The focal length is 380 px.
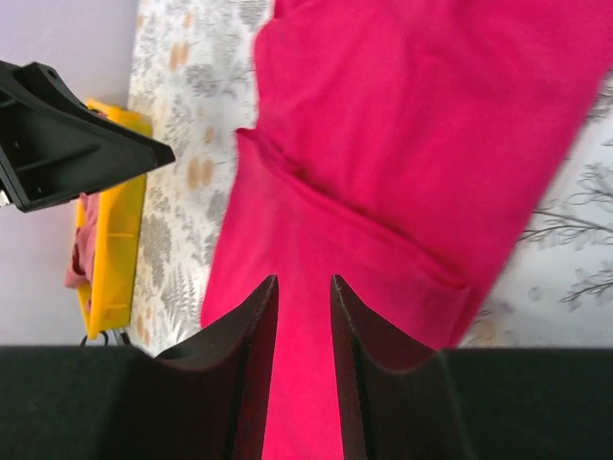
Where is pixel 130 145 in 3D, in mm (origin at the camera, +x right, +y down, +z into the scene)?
(-115, -58, 243)

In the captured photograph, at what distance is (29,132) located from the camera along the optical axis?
0.233 metres

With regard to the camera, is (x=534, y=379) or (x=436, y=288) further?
(x=436, y=288)

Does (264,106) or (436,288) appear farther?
(264,106)

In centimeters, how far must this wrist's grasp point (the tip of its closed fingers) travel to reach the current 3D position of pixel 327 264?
8.7

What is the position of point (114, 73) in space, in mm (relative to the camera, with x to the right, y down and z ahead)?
(-363, -304, 703)

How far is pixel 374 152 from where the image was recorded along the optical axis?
0.665 feet

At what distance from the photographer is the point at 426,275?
17.6 cm

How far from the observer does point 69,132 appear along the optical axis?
23.6 centimetres

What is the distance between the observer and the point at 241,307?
0.109m

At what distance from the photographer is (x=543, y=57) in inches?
5.52

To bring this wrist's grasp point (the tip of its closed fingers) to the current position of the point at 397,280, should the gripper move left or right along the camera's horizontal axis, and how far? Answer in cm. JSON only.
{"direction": "right", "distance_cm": 4.7}

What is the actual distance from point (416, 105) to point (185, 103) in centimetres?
35.6

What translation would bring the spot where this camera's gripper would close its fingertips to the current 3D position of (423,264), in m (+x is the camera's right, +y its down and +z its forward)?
(0.057, -0.005, 0.028)

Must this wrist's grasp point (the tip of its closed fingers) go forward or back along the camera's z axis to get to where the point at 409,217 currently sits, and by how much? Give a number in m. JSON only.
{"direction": "forward", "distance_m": 0.037}

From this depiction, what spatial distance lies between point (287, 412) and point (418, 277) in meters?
0.138

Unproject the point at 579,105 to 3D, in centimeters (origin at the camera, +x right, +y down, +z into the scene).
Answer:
(9.8, -4.6, 13.3)

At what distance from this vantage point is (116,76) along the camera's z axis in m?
0.706

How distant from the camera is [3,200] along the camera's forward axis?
0.759 ft

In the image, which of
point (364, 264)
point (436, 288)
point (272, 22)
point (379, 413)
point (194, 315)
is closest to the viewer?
point (379, 413)

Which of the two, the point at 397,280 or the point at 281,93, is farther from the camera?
the point at 281,93

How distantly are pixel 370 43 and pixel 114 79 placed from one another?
0.666 metres

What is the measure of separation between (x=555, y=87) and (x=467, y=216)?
0.057 meters

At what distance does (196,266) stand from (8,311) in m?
0.588

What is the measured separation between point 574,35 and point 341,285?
0.400 ft

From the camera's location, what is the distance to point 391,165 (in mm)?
194

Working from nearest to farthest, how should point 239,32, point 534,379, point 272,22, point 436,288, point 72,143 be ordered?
point 534,379 → point 436,288 → point 72,143 → point 272,22 → point 239,32
